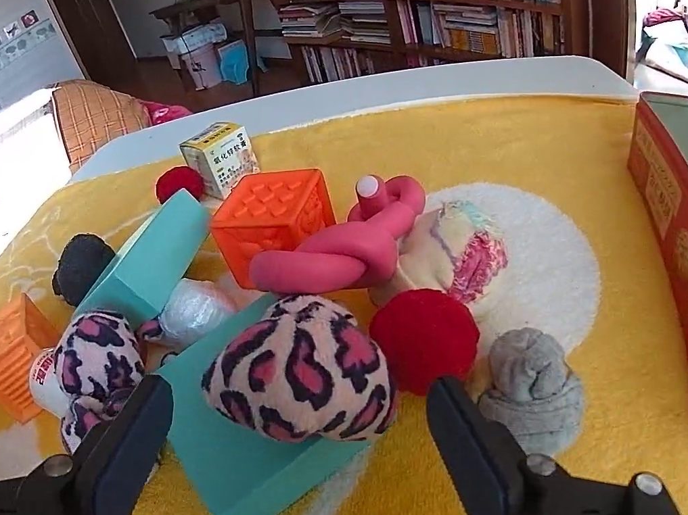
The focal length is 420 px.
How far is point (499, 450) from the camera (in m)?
0.075
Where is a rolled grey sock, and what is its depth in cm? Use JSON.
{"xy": [533, 391], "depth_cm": 12.9}
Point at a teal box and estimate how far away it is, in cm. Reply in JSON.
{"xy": [266, 458], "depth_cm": 14.3}
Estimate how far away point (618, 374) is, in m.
0.144
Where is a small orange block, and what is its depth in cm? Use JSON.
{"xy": [272, 222], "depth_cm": 21.6}
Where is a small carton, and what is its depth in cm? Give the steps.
Pixel: (218, 153)
Edges: (199, 173), (249, 139)
Size in the image = sqrt((249 - 199)^2 + (173 - 139)^2) = 60 px
Real size ≈ 5.1 cm
Depth = focal length * real size / size in the image = 420 * 5.1 / 60 = 35.7 cm
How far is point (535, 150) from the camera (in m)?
0.281
